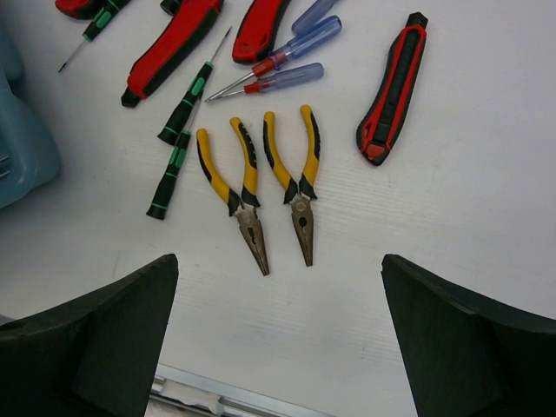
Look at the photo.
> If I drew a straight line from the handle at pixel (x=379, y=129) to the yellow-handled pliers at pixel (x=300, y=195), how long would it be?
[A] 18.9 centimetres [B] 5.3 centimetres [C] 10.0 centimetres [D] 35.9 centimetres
[C]
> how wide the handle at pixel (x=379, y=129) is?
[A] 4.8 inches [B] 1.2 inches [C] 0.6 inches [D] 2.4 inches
[B]
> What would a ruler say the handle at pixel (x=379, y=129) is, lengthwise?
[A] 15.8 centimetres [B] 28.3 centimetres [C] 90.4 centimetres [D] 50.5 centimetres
[A]
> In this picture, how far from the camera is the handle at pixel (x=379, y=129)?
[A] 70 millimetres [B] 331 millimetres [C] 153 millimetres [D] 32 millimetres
[B]
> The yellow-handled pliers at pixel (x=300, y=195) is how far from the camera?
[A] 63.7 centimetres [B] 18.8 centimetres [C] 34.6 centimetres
[C]
